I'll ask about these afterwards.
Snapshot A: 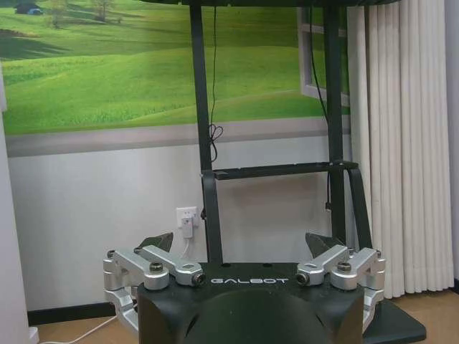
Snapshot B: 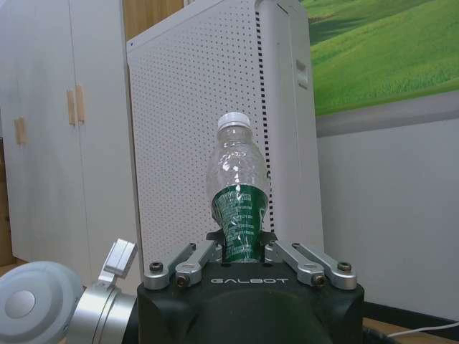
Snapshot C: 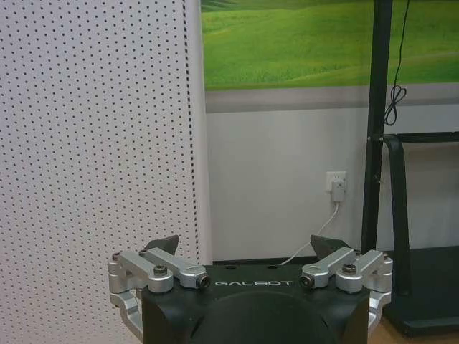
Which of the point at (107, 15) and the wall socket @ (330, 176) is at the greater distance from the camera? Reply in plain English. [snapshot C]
My answer is the wall socket @ (330, 176).
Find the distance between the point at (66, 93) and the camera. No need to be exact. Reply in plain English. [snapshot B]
It's 1317mm away.
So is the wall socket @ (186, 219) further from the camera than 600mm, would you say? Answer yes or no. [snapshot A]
Yes.
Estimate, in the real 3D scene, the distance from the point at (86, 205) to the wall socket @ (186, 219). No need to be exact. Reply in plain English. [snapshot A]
That's roughly 408mm.
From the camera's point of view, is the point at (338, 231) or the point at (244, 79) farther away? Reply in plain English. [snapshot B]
The point at (338, 231) sits farther back.
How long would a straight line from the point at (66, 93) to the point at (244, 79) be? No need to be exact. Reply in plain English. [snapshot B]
Straight line: 1030mm.
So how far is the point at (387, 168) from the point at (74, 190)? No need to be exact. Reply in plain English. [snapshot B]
1334mm or so.
